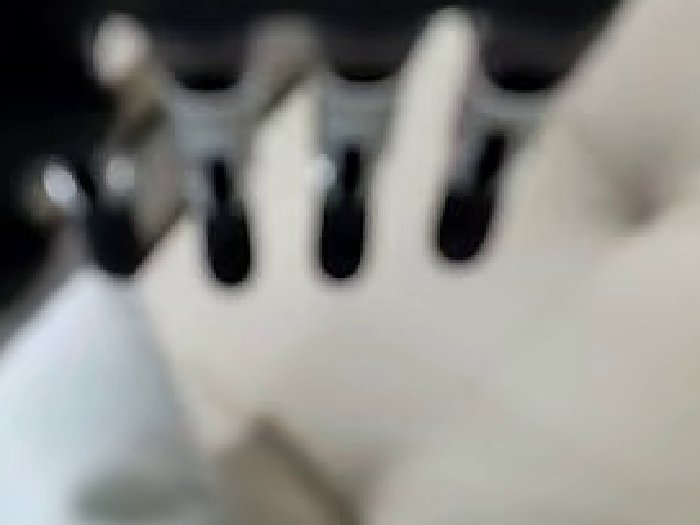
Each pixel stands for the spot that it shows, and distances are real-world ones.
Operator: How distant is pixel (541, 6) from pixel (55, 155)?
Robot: about 0.050 metres
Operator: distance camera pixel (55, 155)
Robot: about 0.068 metres
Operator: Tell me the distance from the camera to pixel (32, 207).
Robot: about 0.073 metres
